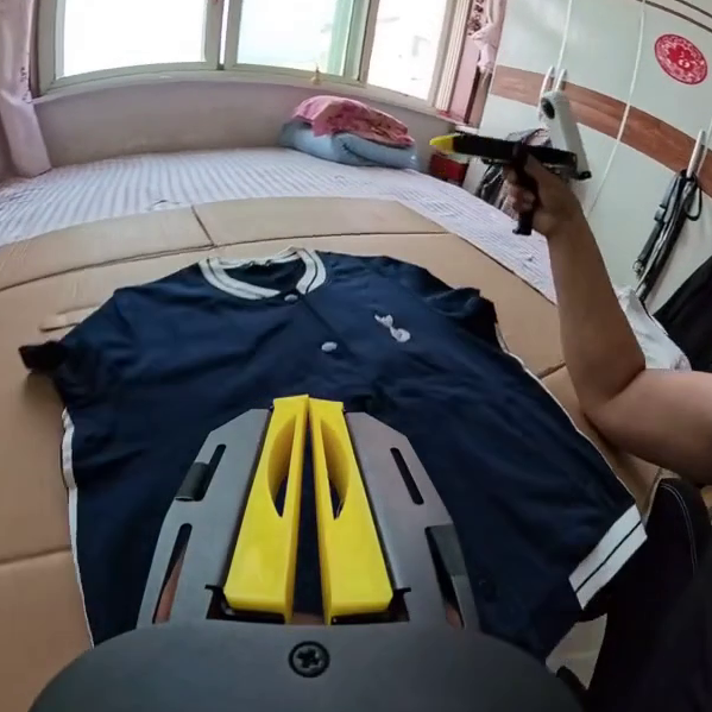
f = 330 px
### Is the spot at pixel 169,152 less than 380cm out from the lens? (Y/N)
Y.

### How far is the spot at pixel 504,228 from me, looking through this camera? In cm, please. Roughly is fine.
149cm.

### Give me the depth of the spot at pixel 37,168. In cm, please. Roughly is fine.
116cm.

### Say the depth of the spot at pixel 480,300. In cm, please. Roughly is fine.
63cm.

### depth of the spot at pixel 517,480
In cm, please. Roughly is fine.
38cm.

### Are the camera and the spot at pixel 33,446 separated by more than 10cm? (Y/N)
Y.

